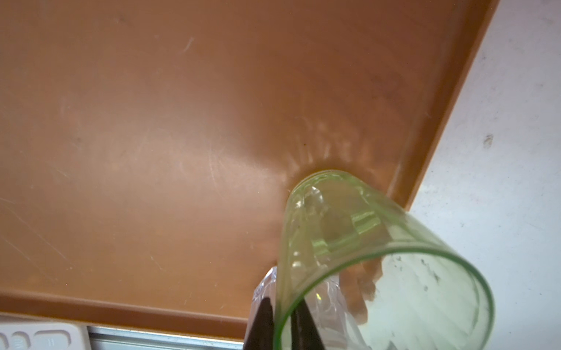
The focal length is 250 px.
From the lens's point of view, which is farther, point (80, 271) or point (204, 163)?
point (80, 271)

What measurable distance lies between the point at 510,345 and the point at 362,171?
0.215 metres

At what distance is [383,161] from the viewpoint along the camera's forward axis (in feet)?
0.468

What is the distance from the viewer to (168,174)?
145mm

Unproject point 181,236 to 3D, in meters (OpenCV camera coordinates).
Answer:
(-0.066, 0.038, 0.164)

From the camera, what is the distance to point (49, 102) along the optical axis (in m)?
0.127

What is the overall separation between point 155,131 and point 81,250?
10.3 cm

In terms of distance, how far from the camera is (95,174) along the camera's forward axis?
0.145 m

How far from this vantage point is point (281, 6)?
11.1 centimetres

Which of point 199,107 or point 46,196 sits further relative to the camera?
point 46,196

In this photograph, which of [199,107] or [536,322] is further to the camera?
[536,322]

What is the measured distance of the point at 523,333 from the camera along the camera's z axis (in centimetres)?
21.0

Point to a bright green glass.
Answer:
(360, 255)

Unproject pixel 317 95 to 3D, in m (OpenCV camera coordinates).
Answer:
(0.019, -0.039, 0.127)

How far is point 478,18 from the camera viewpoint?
0.108 m

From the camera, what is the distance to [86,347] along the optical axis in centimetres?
20.1

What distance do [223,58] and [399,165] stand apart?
0.110 meters

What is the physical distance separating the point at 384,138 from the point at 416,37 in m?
0.047
